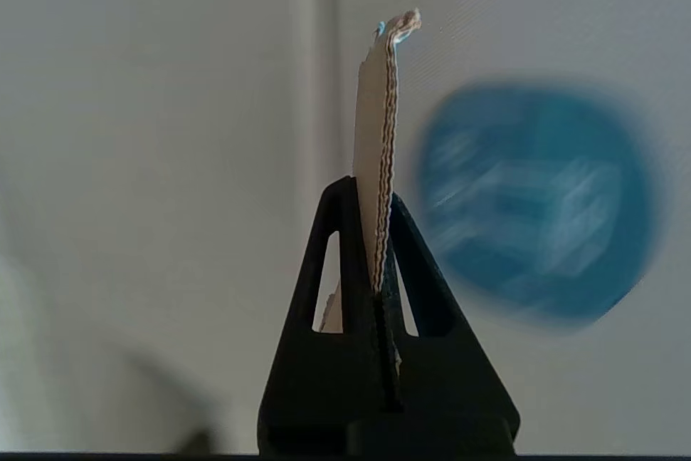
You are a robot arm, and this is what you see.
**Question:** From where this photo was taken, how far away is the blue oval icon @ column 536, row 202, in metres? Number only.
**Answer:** 0.178

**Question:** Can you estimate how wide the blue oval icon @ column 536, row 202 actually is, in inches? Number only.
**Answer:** 3.6

